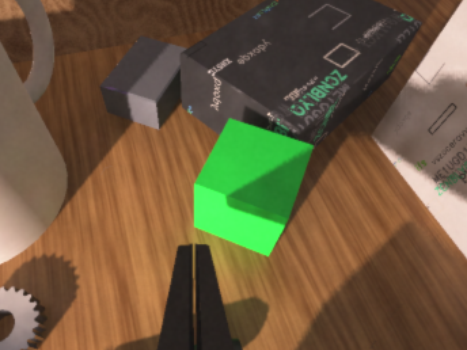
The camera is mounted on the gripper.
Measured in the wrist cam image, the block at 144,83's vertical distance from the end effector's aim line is 3.0 centimetres up.
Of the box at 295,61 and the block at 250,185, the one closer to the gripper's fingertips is the block.
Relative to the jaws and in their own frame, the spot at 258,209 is 2.4 centimetres to the right, 0.3 centimetres up and 2.1 centimetres forward.
